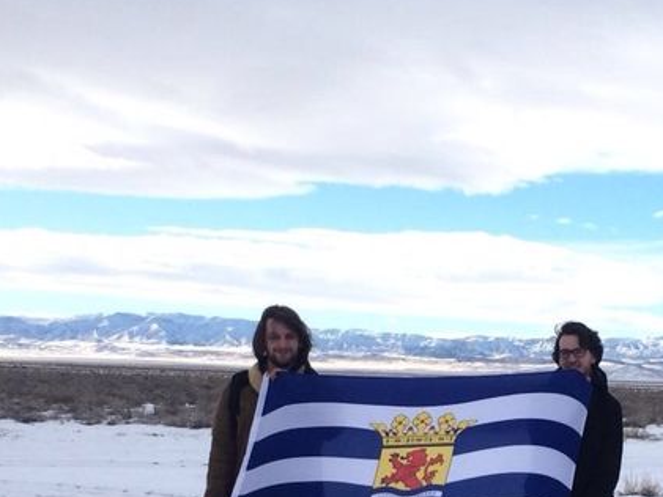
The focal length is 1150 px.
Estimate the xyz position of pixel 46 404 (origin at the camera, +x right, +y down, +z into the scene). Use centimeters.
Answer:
(-930, 527, 4023)

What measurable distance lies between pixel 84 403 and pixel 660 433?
19873mm

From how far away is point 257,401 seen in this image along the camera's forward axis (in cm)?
645

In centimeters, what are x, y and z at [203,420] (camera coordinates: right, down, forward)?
(-381, 528, 3595)

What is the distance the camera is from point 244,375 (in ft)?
21.4

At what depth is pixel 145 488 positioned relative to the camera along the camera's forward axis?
19.8 metres

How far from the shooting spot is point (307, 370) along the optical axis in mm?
6652

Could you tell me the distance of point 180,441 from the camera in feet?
95.8

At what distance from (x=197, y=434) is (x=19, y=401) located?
40.5 feet

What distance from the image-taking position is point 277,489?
655 centimetres

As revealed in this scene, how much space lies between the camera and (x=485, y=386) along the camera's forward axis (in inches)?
263

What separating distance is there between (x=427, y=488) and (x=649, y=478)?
15166mm

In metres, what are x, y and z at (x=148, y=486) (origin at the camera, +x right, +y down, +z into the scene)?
(-3.03, 4.04, 20.01)

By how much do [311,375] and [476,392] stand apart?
0.97 meters

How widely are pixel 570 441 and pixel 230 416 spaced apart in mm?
1878

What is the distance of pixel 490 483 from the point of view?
21.1ft

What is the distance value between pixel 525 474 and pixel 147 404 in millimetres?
37095

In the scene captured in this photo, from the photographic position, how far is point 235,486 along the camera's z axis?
6387mm
